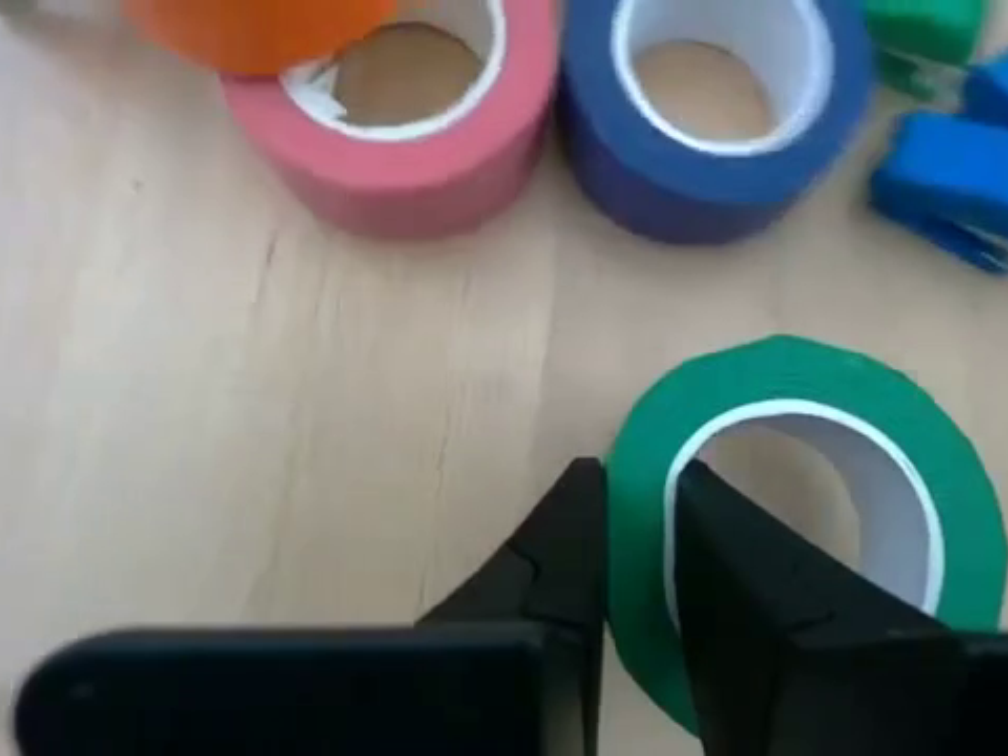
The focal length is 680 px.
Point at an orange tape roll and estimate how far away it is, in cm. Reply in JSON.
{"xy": [238, 34], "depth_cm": 10.7}
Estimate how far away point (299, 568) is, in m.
0.128
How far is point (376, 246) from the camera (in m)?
0.140
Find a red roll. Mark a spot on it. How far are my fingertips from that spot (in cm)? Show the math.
Where the fingertips would meet: at (645, 494), depth ≈ 10.9 cm
Red roll: at (416, 179), depth ≈ 11.9 cm
Forward = object depth - fingertip depth = 11.9 - 10.9 = 1.0 cm
Right of the fingertips ≈ -3.9 cm
Down from the fingertips ≈ -5.3 cm
Distance = √(forward² + right² + down²) = √(1.0² + (-3.9)² + (-5.3)²) = 6.7 cm
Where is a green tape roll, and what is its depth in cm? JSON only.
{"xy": [788, 385], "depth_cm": 10.4}
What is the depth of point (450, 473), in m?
0.134
